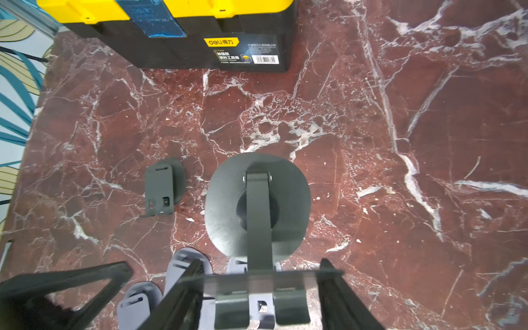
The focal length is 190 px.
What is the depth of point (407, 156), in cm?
26.5
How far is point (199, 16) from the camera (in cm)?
22.2
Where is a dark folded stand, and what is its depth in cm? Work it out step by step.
Location: (161, 186)
Edges: (144, 187), (185, 186)
Apparent size = sqrt((185 - 144)^2 + (187 - 186)^2) = 41 px
Real size ≈ 7.0 cm
Depth = focal length * real size / apparent size = 190 * 7.0 / 41 = 32.4 cm
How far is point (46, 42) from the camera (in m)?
0.528
